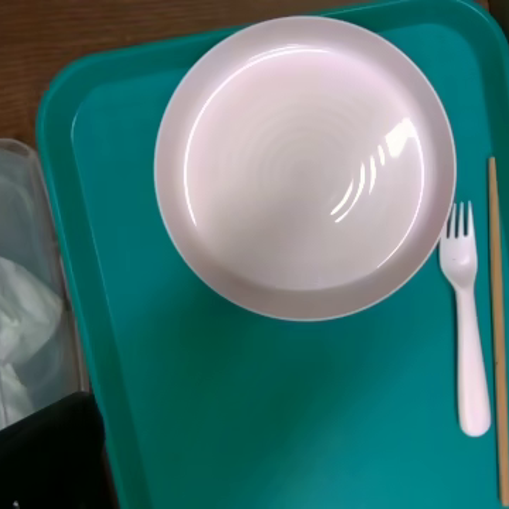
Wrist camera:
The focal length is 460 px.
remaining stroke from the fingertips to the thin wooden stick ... 19.0 cm
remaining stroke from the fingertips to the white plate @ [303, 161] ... 22.8 cm
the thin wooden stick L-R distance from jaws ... Right by 12.0 cm
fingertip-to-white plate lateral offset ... Left by 1.2 cm
